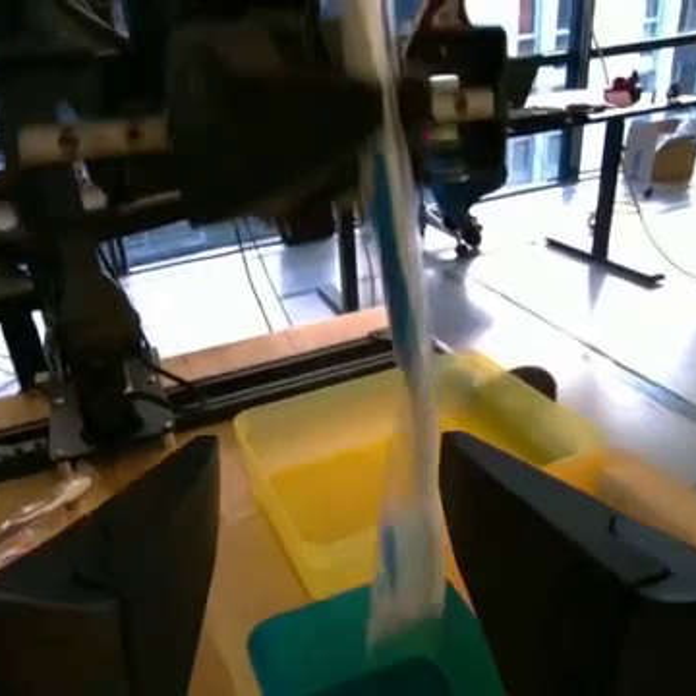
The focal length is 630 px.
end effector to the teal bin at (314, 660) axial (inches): 7.5
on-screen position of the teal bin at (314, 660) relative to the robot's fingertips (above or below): below
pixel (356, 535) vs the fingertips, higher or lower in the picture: lower
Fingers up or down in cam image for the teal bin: down
